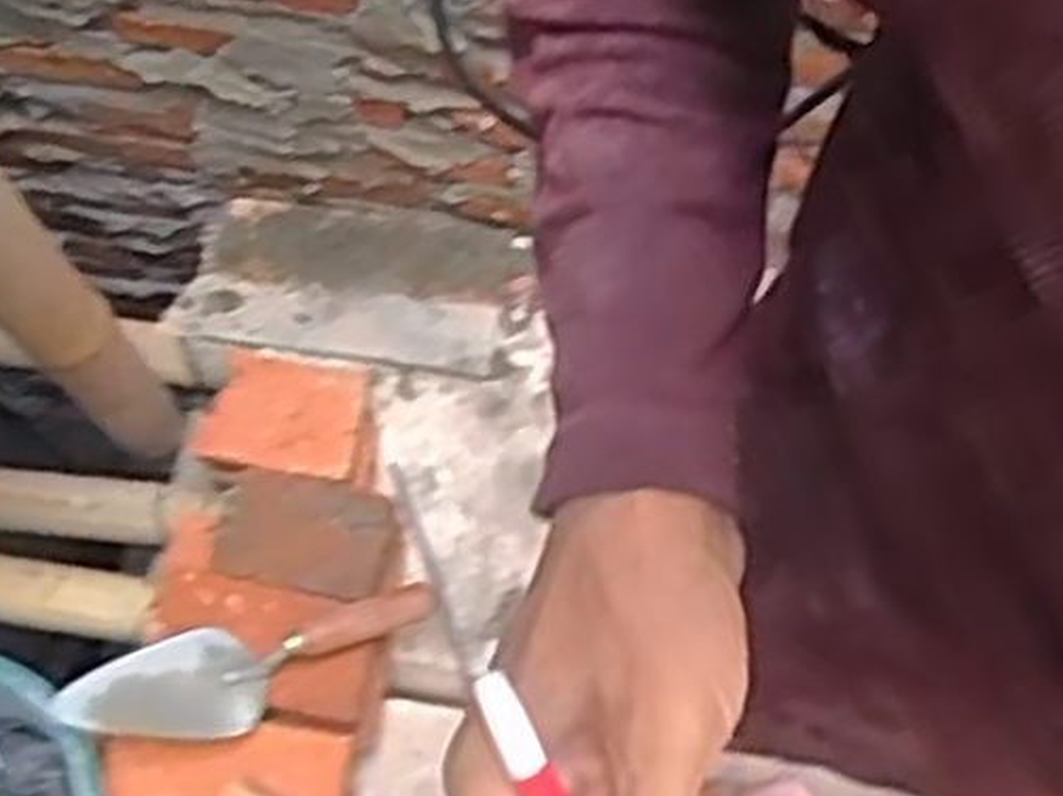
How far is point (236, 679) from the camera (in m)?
1.149
